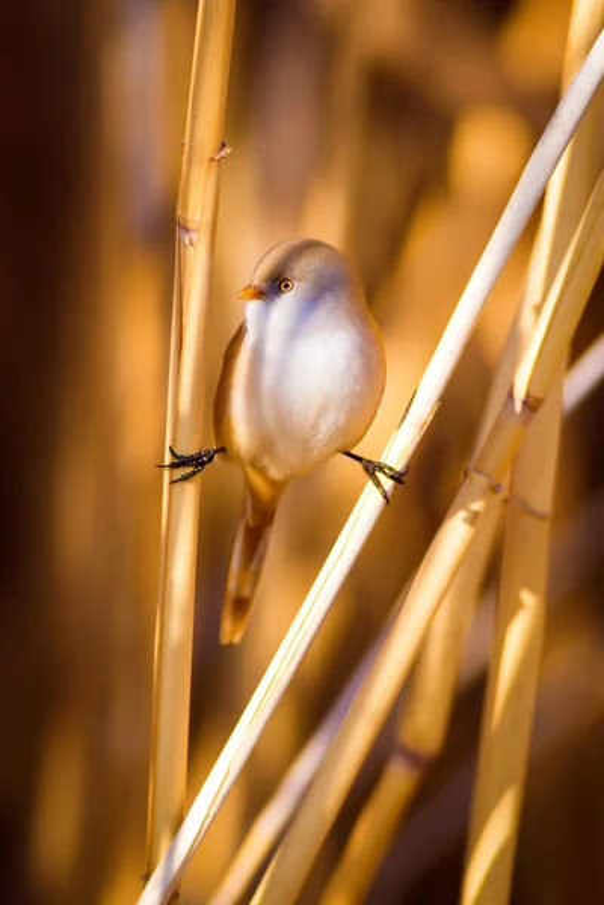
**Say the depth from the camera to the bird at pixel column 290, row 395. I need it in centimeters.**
45

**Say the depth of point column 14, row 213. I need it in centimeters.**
65

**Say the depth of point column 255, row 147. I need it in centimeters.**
62

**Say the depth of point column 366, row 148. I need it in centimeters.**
63

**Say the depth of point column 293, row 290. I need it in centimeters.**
44

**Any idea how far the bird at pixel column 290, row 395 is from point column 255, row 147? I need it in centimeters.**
21

